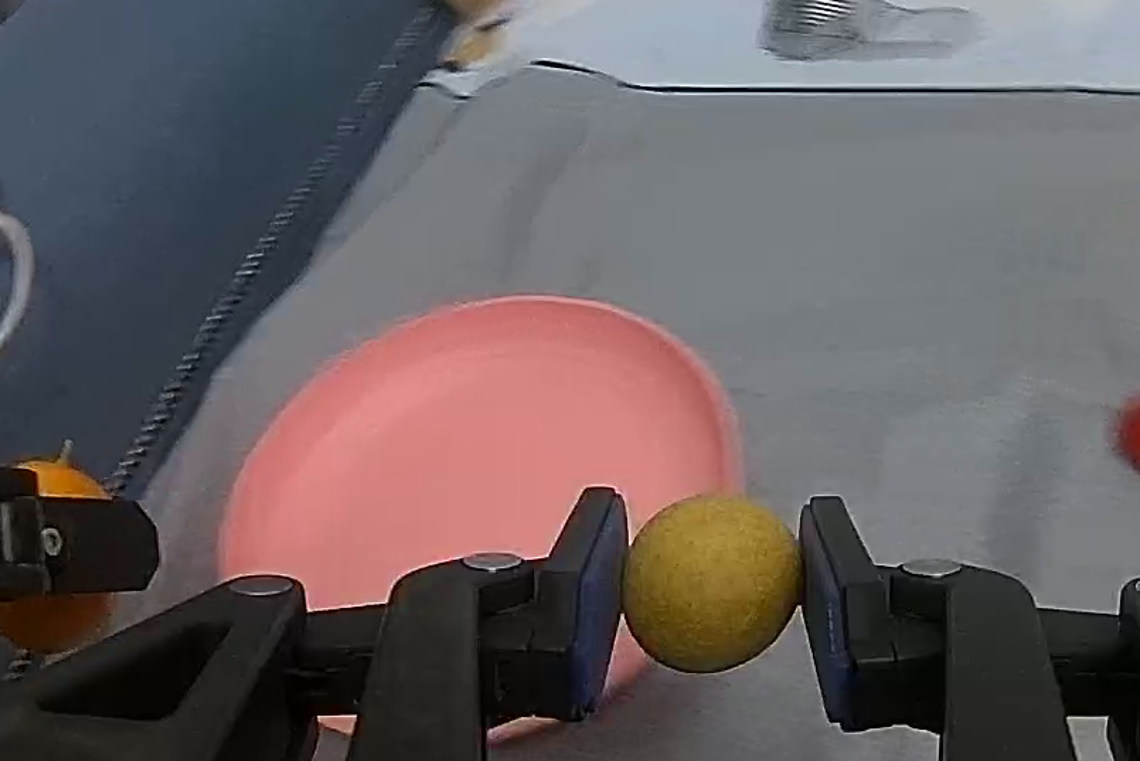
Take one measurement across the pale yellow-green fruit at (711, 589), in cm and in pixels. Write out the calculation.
True span ≈ 2.1 cm
Edges: (711, 495), (711, 672)
Span in the image = 672 − 495 = 177 px
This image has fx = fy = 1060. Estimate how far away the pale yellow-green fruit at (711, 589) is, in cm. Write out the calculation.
Depth = focal length × true span / span in the image = 1060 × 2.1 / 177 = 12.6 cm
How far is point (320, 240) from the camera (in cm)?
51.9
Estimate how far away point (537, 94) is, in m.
0.567
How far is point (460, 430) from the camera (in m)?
0.404
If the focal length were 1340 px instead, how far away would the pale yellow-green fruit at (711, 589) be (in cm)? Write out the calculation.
Depth = focal length × true span / span in the image = 1340 × 2.1 / 177 = 15.9 cm
